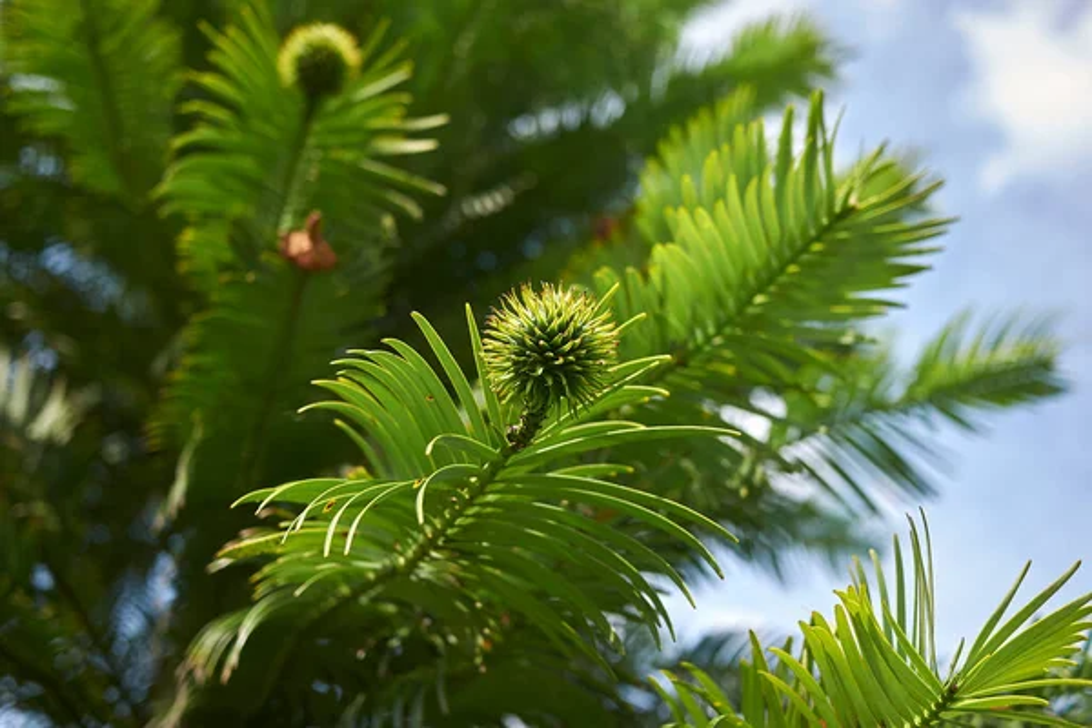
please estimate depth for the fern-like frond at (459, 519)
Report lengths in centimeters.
around 82.3 cm
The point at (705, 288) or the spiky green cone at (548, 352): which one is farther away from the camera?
the point at (705, 288)
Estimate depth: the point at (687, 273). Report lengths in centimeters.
around 99.7 cm
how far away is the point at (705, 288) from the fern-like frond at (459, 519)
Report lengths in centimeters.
around 26.9 cm
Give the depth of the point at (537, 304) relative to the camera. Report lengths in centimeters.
around 77.2 cm
